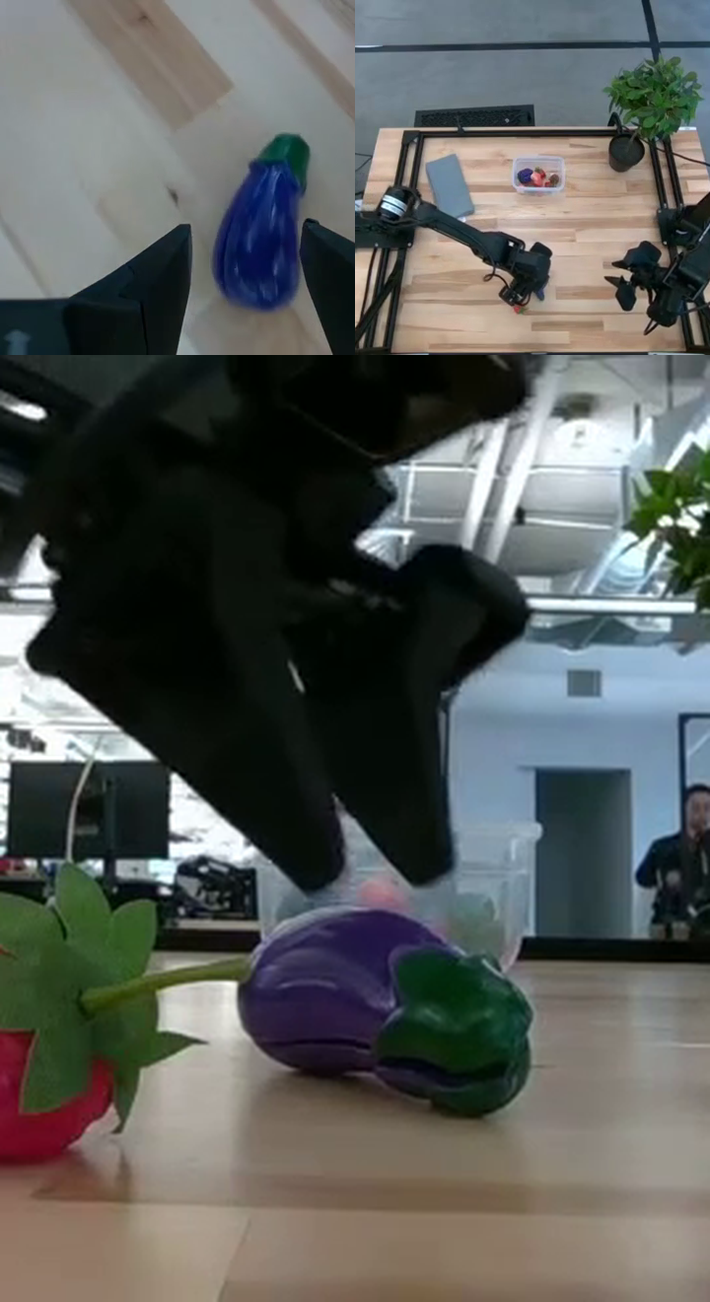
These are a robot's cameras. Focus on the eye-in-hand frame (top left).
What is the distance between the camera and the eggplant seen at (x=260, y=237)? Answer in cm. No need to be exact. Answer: 12cm
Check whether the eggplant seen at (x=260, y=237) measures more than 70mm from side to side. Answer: No
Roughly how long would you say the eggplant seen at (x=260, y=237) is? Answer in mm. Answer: 64mm
